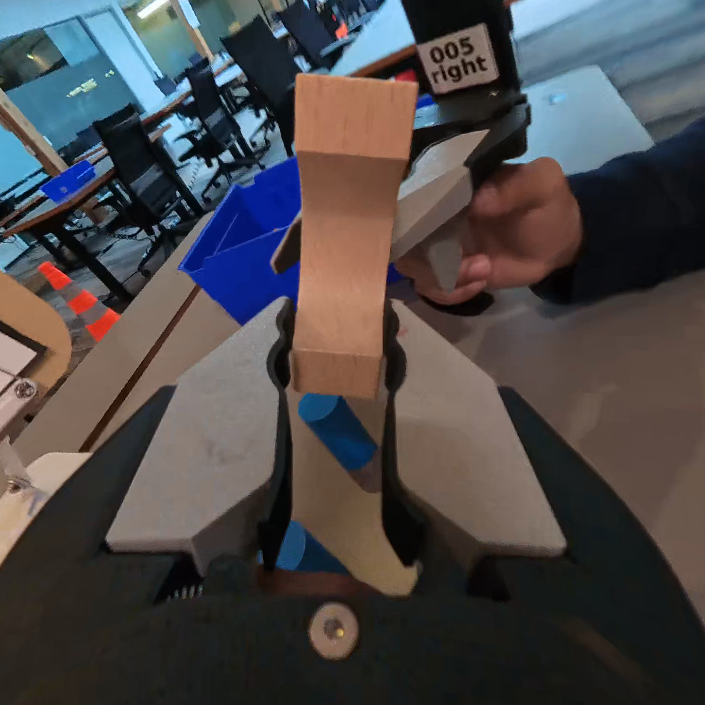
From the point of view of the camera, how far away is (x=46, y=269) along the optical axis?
163.2cm

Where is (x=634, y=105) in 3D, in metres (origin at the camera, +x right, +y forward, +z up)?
(1.320, 1.960, 1.166)

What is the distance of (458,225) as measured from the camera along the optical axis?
0.198 meters

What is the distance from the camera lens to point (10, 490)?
40.8 cm

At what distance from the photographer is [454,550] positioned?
6.6cm

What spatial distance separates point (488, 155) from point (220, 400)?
15.2 centimetres

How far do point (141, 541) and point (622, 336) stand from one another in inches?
11.99

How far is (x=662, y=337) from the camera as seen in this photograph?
26.8cm

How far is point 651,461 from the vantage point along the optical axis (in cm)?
22.3

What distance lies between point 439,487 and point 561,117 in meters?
0.599

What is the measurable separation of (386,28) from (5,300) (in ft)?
7.227

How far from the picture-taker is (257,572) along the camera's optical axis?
0.196 m

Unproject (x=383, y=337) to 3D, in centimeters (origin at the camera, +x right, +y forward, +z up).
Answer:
(1.0, 12.9, 0.5)

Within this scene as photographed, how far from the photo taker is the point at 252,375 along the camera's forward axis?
0.096 metres

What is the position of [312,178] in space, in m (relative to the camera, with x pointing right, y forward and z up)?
(-0.011, 0.109, 0.047)

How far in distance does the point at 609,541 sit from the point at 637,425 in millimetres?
211

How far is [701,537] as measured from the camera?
19.5cm
